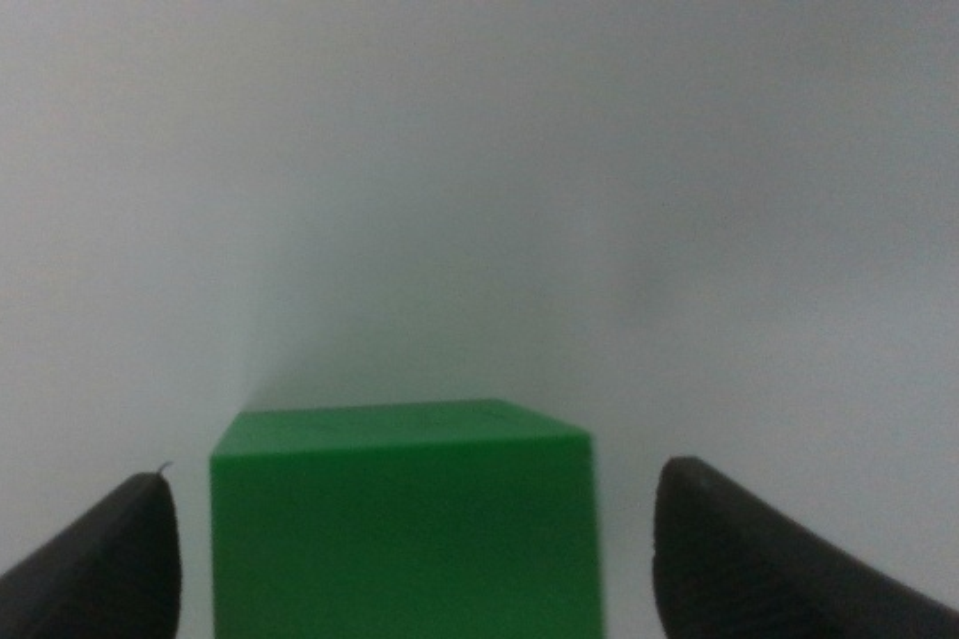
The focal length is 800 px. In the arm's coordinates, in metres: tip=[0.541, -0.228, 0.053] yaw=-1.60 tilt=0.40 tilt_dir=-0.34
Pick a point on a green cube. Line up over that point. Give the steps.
Green cube: at (409, 520)
Spot straight below the gripper: (424, 516)
Error right in the image ~ -0.004 m
Error up in the image ~ 0.001 m
Image right, in the arm's axes = (cos(yaw), sin(yaw)) = (cos(-1.60), sin(-1.60)) = (-0.029, -1.000)
Image up, in the arm's axes = (-sin(yaw), cos(yaw)) = (1.000, -0.029)
Move = error right * image right + error up * image up = -0.004 * (-0.029, -1.000) + 0.001 * (1.000, -0.029) = (0.001, 0.004) m
Goal = tip + move = (0.541, -0.228) + (0.001, 0.004) = (0.542, -0.224) m
Distance to move = sqrt(0.001**2 + 0.004**2) = 0.004 m
Lined up to begin with (within 0.02 m)? 0.004 < 0.02, so yes
